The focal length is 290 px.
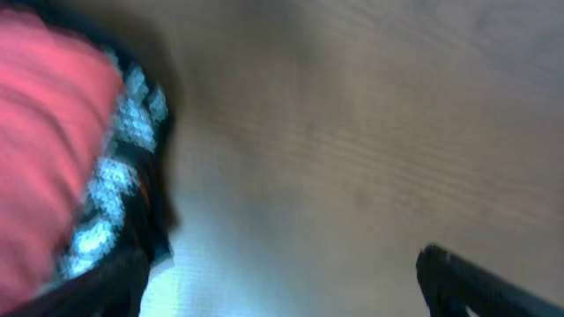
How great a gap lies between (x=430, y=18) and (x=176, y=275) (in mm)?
400

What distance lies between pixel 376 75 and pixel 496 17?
0.198m

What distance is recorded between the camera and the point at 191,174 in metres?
0.271

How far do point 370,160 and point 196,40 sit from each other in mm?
220

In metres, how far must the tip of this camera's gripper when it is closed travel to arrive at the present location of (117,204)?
0.122

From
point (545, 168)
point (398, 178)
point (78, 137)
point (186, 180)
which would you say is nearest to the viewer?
point (78, 137)

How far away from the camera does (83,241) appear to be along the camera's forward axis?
0.156 m

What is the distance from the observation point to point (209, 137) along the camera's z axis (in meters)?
0.276

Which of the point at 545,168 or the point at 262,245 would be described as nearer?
the point at 262,245

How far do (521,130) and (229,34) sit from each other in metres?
0.395

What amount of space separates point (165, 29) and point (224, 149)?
12.4 cm

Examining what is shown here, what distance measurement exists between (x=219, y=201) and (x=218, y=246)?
4.5cm

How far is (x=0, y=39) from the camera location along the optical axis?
0.144m

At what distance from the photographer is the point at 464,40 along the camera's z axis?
35.5cm

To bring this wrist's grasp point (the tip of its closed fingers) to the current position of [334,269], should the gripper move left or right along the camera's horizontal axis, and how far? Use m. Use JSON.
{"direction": "right", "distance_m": 0.055}

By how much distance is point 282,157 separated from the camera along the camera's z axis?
0.966ft

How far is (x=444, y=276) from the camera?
81 mm

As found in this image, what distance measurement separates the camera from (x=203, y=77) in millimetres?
274

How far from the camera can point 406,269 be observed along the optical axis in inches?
13.20

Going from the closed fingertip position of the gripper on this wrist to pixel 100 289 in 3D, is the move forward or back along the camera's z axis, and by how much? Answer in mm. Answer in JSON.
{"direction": "back", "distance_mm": 25}

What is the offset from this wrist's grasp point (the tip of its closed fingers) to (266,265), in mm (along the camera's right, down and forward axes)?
(-17, 75, 196)

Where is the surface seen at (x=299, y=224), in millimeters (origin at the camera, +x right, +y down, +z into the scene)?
(15, 68, 300)

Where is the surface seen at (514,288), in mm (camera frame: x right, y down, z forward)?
(52, 29, 64)

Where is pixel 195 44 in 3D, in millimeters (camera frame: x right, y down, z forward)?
(-85, -109, 272)

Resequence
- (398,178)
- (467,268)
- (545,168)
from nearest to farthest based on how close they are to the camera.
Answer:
(467,268) < (398,178) < (545,168)

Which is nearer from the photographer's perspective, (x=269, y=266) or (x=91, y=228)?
(x=91, y=228)
